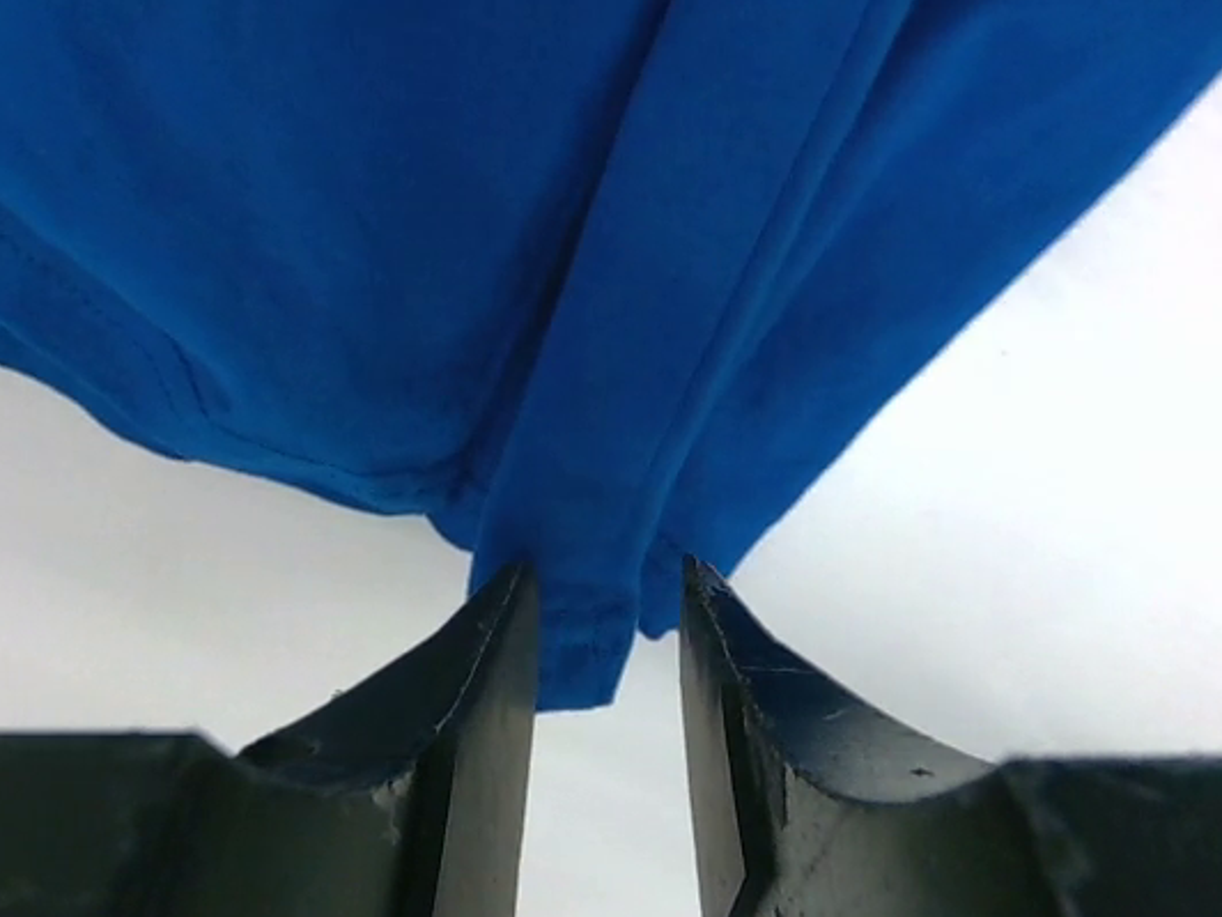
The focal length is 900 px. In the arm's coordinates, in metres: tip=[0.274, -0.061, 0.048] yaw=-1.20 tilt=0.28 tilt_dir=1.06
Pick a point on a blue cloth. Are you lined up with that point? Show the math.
Blue cloth: at (534, 233)
Where the gripper would land: (612, 561)
Offset right in the image ≈ -0.012 m
Offset up in the image ≈ 0.054 m
Image right, in the arm's axes = (cos(yaw), sin(yaw)) = (cos(-1.20), sin(-1.20)) = (0.362, -0.932)
Image up, in the arm's axes = (-sin(yaw), cos(yaw)) = (0.932, 0.362)
Move = offset right × image right + offset up × image up = -0.012 × (0.362, -0.932) + 0.054 × (0.932, 0.362) = (0.046, 0.031) m
New position = tip + move = (0.274, -0.061) + (0.046, 0.031) = (0.320, -0.030) m
Distance to move = √(0.046² + 0.031²) = 0.055 m
Lined up (within 0.02 m)? 0.055 ≥ 0.02, so no
